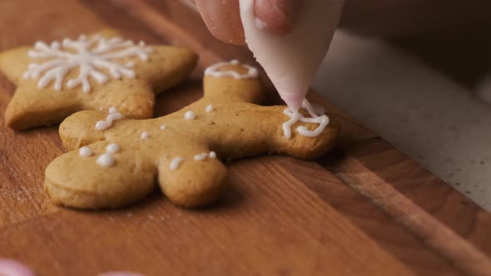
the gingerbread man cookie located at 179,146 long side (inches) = 3.5
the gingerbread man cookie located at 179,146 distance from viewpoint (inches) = 13.2
